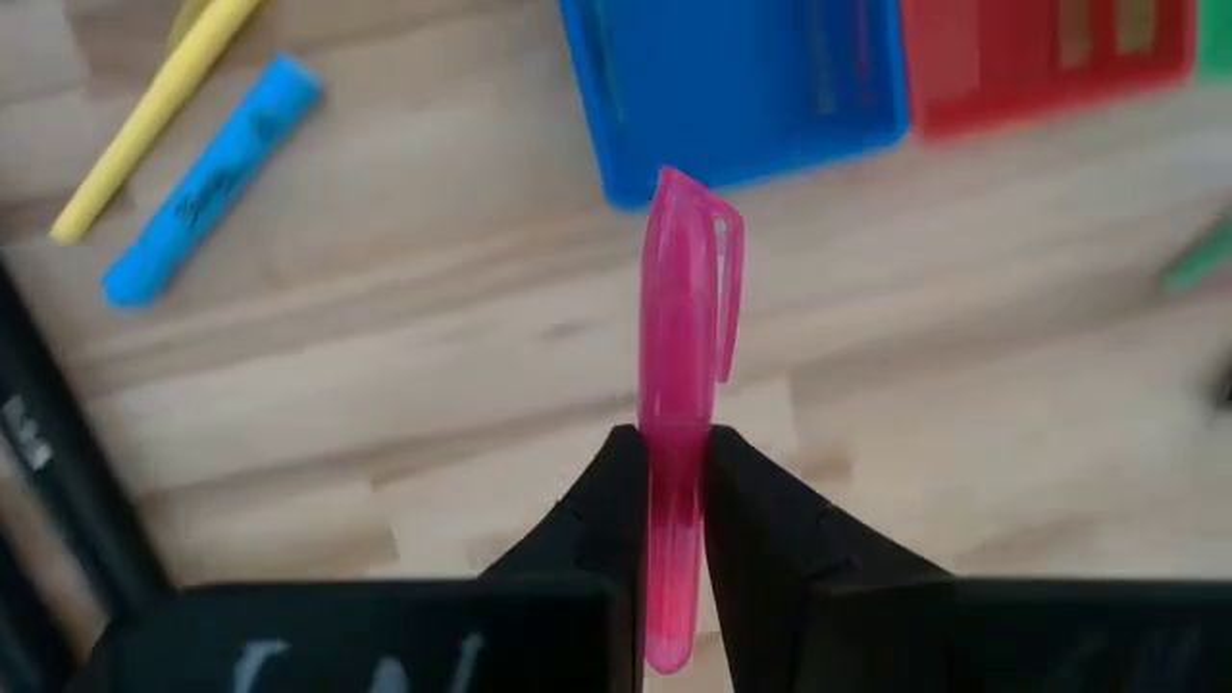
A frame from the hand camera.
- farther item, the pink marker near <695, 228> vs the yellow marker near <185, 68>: The yellow marker
